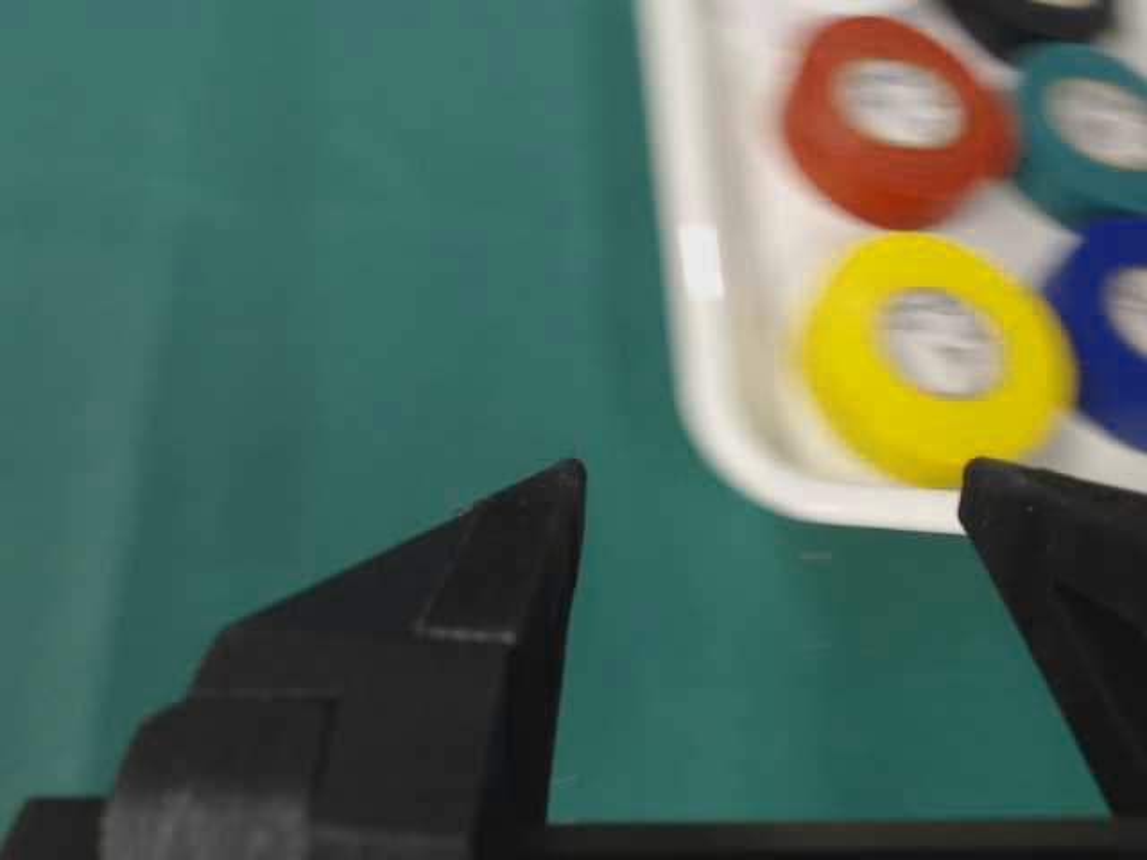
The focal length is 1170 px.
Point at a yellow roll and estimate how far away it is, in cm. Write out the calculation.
Location: (938, 366)
Edge pixels: (826, 289), (1042, 440)
Span in the image = sqrt((1042 - 826)**2 + (440 - 289)**2) = 264 px
True span ~ 7.2 cm
Distance from the camera = focal length * true span / span in the image = 1170 * 7.2 / 264 = 31.9 cm
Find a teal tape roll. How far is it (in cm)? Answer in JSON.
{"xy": [1081, 99], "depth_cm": 38.5}
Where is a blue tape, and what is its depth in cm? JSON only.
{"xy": [1113, 368], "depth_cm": 33.8}
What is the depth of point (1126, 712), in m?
0.133
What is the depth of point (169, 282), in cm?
31.6
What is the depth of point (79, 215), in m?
0.319
